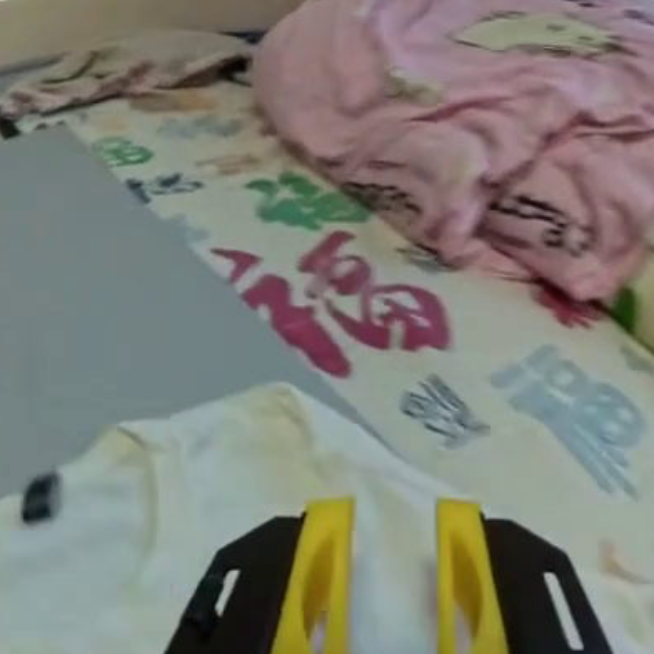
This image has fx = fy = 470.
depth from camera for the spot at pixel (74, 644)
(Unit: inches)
about 8.2 inches

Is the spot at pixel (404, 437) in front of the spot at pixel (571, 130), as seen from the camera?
yes

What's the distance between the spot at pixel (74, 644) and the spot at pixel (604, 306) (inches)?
about 29.0 inches

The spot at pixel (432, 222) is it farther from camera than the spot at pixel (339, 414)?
yes

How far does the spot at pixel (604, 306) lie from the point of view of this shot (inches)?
about 25.0 inches

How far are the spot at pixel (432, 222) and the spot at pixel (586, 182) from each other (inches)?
about 8.6 inches

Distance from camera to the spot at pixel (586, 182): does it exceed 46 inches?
no

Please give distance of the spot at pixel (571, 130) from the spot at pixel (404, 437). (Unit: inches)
about 20.1 inches

